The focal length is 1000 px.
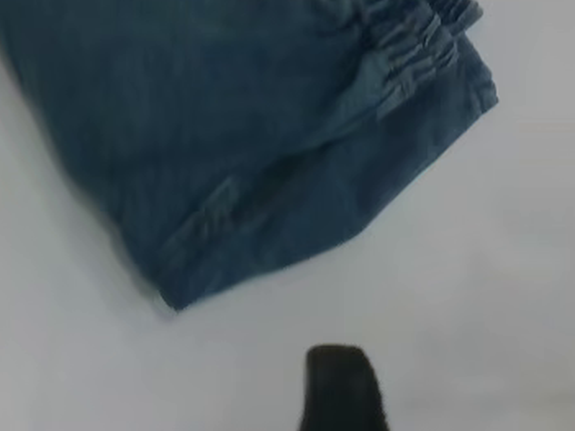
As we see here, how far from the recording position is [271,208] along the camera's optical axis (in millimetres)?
557

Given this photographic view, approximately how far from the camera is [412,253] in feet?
2.001

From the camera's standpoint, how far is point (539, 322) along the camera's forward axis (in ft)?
2.041

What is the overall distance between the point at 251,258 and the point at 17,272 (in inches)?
4.99

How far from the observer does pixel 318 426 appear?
105 millimetres

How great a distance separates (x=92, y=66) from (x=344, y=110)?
141 millimetres

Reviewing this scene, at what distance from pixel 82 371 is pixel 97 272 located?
0.055 m

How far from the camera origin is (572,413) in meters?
0.609

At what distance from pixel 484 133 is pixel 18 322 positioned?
317 millimetres

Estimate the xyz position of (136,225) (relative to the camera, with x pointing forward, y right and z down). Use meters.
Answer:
(0.527, -0.080, 0.005)

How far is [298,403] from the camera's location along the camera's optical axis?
0.558 m

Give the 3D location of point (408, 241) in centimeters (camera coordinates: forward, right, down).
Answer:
(61.2, 7.3, 1.6)

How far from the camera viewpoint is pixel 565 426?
60.5 centimetres

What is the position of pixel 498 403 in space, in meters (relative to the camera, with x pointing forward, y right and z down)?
(0.596, 0.122, 0.109)

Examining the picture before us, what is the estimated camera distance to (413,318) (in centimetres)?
59.7

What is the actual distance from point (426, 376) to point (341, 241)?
0.091 m

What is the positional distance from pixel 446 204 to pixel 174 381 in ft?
0.675

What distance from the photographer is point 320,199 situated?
1.890 feet
